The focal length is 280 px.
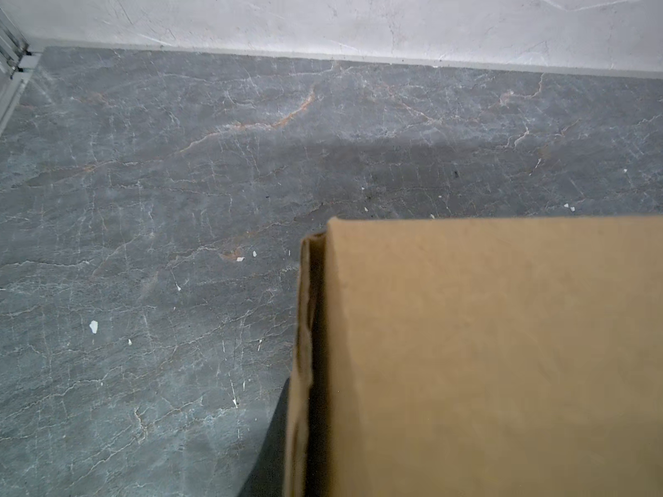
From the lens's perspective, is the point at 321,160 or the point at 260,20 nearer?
the point at 321,160

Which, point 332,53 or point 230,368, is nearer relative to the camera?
point 230,368

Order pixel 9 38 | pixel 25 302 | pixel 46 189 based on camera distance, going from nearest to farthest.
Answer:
pixel 25 302 → pixel 46 189 → pixel 9 38

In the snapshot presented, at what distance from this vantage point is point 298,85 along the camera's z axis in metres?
0.35

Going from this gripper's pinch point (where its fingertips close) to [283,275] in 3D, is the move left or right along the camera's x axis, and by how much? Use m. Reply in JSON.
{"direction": "left", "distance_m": 0.038}

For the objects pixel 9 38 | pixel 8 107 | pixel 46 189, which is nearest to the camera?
pixel 46 189

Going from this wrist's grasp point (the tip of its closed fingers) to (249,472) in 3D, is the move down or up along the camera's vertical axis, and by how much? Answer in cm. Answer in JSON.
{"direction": "down", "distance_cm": 10.8}

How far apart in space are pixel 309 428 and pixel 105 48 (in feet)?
1.57

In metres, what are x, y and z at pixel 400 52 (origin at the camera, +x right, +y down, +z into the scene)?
(0.099, -0.268, 0.405)

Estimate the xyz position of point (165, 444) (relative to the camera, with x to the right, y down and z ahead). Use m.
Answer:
(-0.125, 0.137, 0.206)

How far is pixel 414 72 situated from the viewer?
0.38 meters

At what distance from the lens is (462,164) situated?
339mm

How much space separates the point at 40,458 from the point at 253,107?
34.9cm

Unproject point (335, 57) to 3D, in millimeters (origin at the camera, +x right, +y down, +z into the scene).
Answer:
(4, -250, 380)

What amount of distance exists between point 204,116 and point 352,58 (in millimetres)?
220

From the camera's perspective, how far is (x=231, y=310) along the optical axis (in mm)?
245

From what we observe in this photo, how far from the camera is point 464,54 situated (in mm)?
415

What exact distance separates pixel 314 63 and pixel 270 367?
350 mm

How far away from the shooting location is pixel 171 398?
0.22 meters

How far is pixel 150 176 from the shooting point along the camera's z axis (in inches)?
10.93

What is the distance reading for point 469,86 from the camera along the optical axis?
0.39m

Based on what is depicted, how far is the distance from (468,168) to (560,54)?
0.28 m

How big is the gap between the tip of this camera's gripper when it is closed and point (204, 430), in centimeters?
17.0

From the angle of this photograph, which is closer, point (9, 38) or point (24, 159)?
point (24, 159)

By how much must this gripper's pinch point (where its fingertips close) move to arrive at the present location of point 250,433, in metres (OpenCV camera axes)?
(-0.055, 0.086, 0.121)

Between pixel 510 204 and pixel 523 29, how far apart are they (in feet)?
0.85

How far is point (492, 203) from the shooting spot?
1.062 feet
